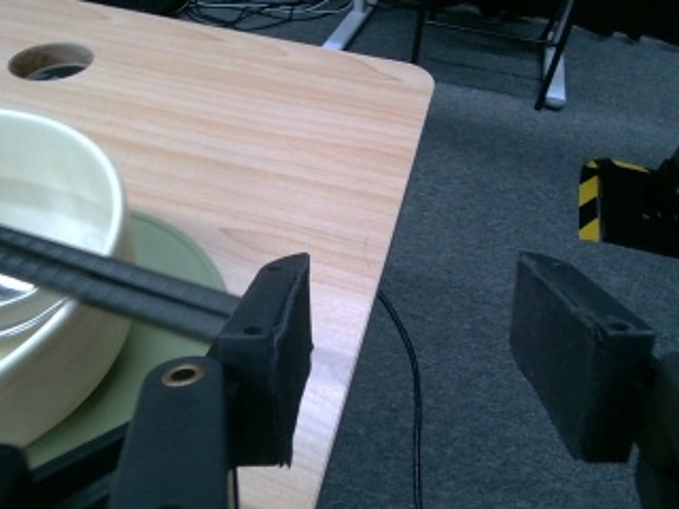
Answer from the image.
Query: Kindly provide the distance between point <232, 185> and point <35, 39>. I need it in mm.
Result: Approximately 214 millimeters.
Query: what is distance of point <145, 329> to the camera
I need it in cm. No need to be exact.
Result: Roughly 19 centimeters from the viewpoint.
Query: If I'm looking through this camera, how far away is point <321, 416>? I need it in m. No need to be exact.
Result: Somewhere near 0.17 meters.
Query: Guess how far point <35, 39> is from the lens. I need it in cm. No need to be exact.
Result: It's roughly 34 centimeters from the lens.
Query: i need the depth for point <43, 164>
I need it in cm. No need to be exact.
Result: 17 centimeters or so.
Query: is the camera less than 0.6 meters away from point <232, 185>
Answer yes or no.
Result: yes
